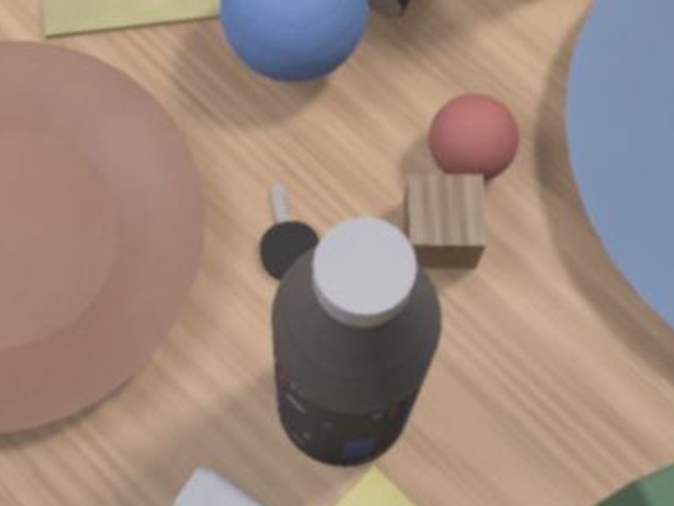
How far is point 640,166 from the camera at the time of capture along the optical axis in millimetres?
568

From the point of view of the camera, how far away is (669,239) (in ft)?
1.82

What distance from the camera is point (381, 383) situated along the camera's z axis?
40.6 cm

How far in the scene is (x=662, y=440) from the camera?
538mm

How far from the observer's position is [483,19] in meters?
0.60

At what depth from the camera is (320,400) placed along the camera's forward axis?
422 mm

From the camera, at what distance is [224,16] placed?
0.55 meters

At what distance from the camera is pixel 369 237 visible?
37.2cm
